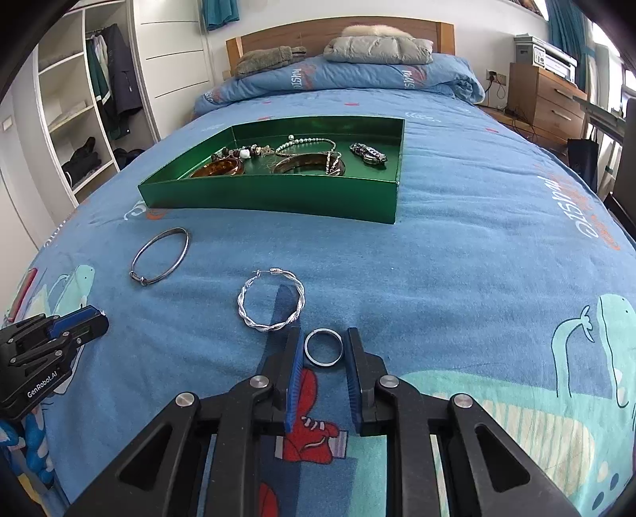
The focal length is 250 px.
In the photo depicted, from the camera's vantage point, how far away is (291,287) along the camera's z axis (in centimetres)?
14.3

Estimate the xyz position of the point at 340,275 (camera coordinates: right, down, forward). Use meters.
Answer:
(0.010, 0.003, 0.145)

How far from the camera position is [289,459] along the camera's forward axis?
84 mm

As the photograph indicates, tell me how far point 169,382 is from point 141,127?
1.720m

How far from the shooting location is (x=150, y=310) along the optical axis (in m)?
0.145

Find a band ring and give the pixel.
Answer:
[323,348]

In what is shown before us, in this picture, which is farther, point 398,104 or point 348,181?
point 398,104

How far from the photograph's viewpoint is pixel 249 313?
0.438ft

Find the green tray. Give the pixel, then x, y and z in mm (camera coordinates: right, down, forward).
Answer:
(274,195), at (-39, -60, 186)

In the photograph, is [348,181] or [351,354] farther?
[348,181]

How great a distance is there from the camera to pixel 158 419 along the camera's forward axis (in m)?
0.049

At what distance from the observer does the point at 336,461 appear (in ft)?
0.268

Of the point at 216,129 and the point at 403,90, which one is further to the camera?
the point at 403,90

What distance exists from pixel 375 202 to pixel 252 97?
1.320 meters

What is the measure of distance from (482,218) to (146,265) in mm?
297

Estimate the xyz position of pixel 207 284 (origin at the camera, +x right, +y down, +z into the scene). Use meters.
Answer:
(-0.079, 0.009, 0.153)

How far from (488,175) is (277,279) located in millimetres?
272

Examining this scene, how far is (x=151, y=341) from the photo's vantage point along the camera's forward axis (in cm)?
12.8

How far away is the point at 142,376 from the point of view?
0.112 meters
